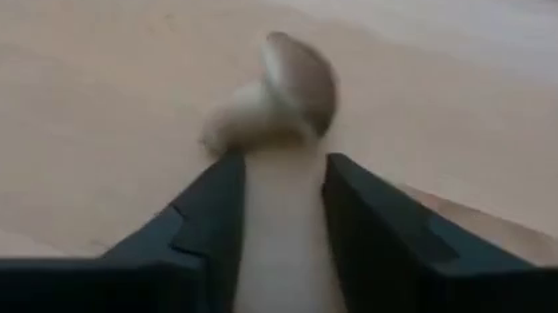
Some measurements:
In the wrist view, how should the gripper be shifted to sit in line with the small tan mushroom seen at (277, 99)? Report lengths in m. Leave out the unit. Positive means right and down.
Answer:
-0.003, -0.016
How far to go forward till I'm level with the small tan mushroom seen at (277, 99)? Report lengths in m. Leave out the unit.
Answer:
0.008
